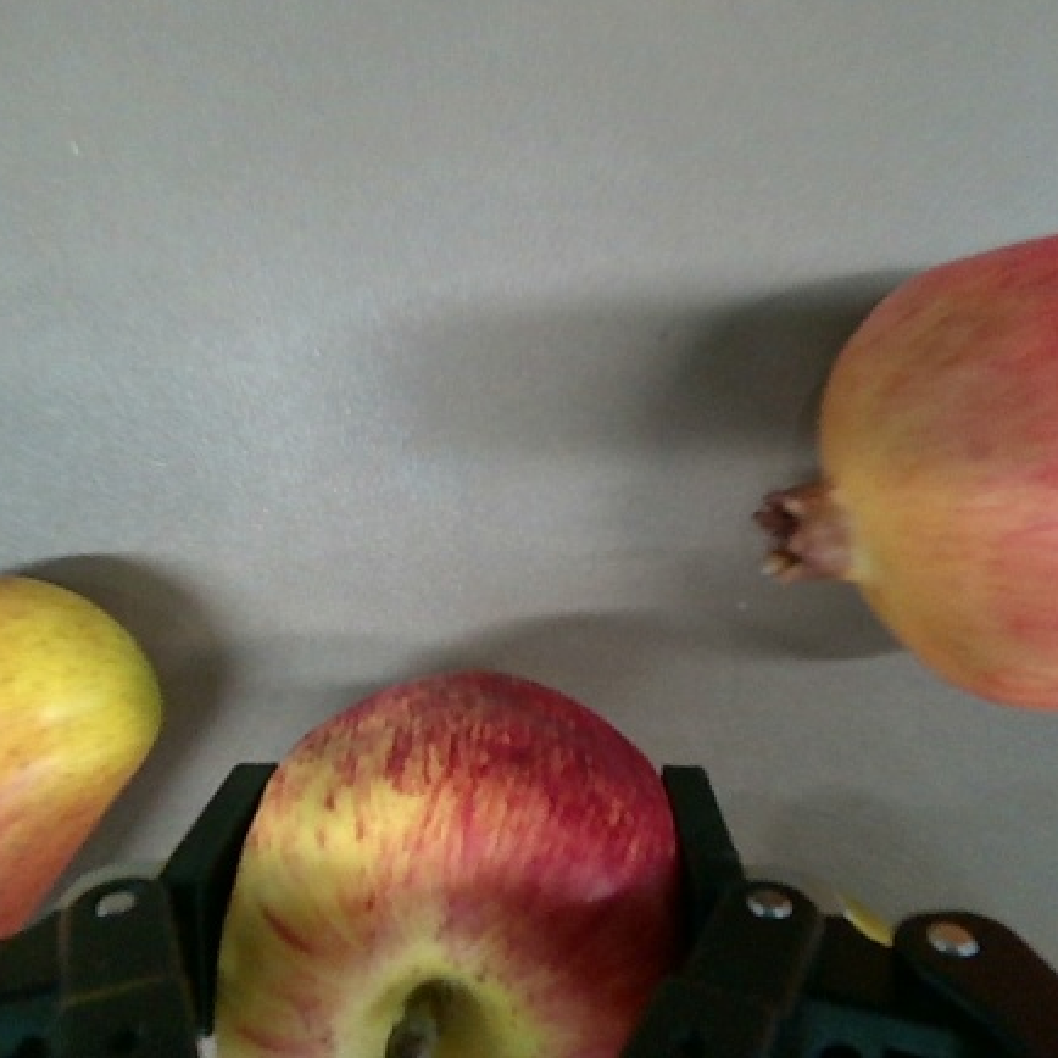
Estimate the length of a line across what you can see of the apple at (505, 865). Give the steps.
Physical size ≈ 5.9 cm
Endpoints: (240, 865), (676, 865)
Size in the image = 676 − 240 = 436 px
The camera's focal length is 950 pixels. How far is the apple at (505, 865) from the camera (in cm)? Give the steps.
Distance = focal length × physical size ÷ size in the image = 950 × 5.9 ÷ 436 = 12.9 cm
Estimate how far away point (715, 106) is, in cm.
18.1
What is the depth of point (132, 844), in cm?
20.0
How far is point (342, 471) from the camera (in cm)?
19.1
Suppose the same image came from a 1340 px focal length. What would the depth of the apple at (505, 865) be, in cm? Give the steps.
Distance = focal length × physical size ÷ size in the image = 1340 × 5.9 ÷ 436 = 18.1 cm
